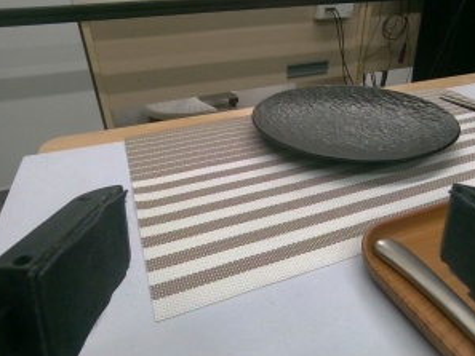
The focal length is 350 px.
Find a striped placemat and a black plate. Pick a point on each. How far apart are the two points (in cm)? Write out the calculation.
Striped placemat: at (256, 214), depth ≈ 25.6 cm
Black plate: at (351, 123), depth ≈ 38.0 cm
Difference in the image plane ≈ 13.8 cm
Depth difference = 38.0 - 25.6 = 12.4 cm
Distance = sqrt(difference in the image plane^2 + depth difference^2) = sqrt(13.8^2 + 12.4^2) = 18.6 cm
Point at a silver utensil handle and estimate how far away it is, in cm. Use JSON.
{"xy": [397, 256], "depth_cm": 20.4}
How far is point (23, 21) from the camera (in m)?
0.866
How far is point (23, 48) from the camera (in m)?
1.131
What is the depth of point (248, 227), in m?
0.244
